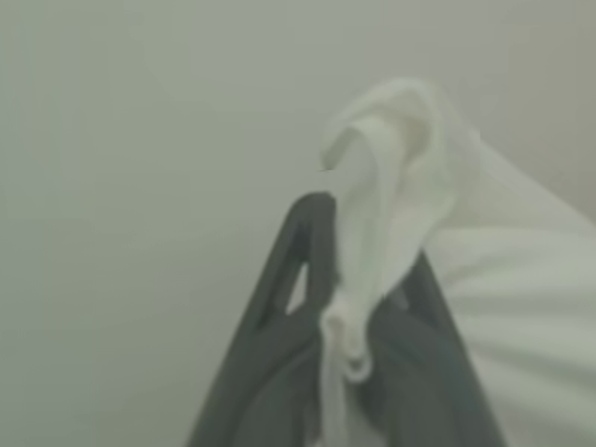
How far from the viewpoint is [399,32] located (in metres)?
0.27

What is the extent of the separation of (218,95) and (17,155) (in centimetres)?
8.6

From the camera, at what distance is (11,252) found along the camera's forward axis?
0.33 metres

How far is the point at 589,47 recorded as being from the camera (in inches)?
10.27

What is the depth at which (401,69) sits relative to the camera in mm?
273

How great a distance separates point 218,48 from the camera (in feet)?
0.91

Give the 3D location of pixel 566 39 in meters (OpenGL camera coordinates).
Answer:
(0.099, 0.068, -0.261)

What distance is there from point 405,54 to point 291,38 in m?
0.04

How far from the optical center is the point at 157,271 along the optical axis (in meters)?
0.32

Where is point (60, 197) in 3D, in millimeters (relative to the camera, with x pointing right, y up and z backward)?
(-96, 11, -312)

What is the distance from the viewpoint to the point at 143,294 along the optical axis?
12.95 inches

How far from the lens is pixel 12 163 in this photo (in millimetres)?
308

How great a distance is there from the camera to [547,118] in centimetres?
27.3

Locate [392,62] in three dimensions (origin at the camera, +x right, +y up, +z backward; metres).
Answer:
(0.035, 0.060, -0.272)
